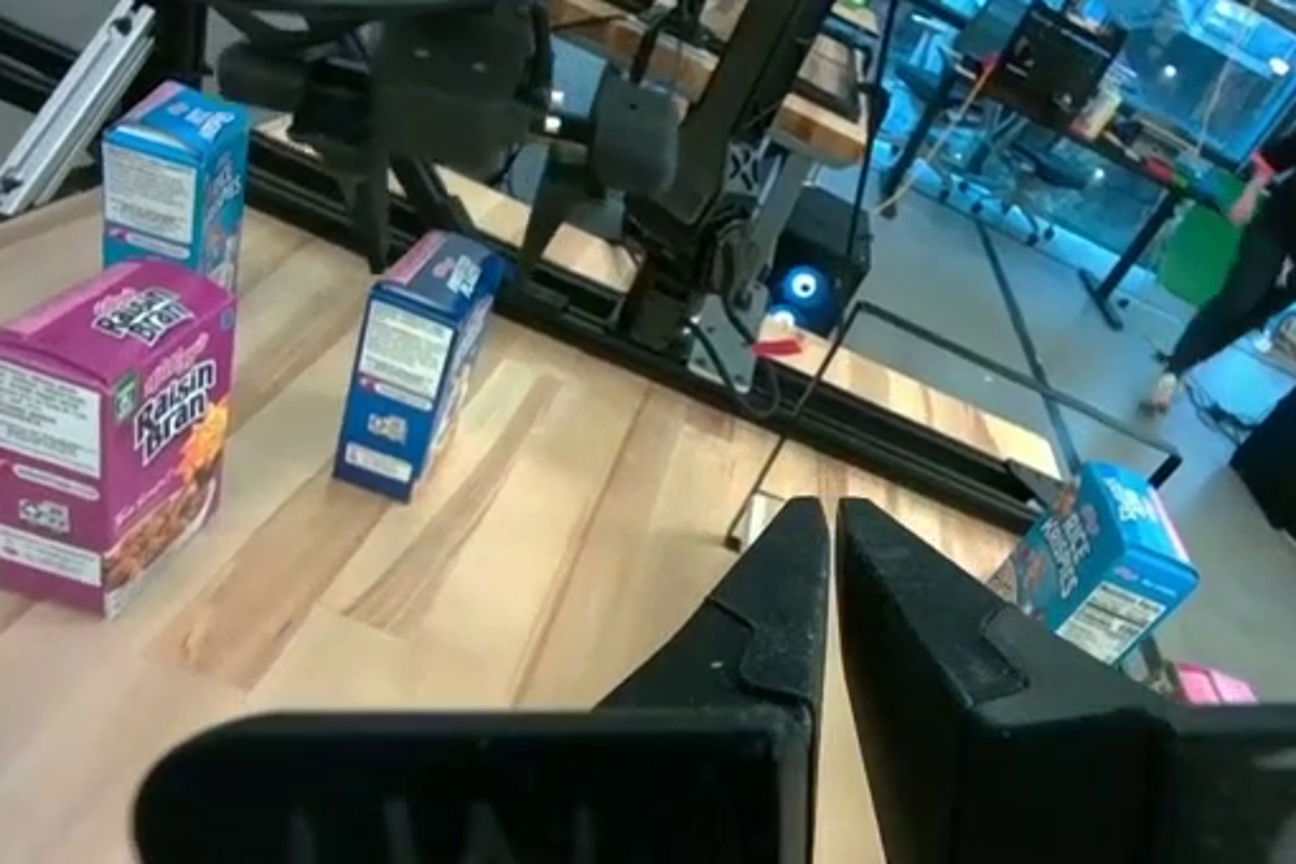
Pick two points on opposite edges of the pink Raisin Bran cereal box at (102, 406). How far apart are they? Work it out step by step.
Actual span ≈ 13.4 cm
Endpoints: (102, 273), (102, 616)
Span in pixels = 616 − 273 = 343 px
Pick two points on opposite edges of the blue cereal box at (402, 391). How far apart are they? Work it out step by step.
Actual span ≈ 13.6 cm
Endpoints: (372, 488), (452, 236)
Span in pixels = √((452 − 372)² + (488 − 236)²) = 264 px
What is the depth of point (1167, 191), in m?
4.03
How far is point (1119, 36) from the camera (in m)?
3.58
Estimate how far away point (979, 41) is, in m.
3.65
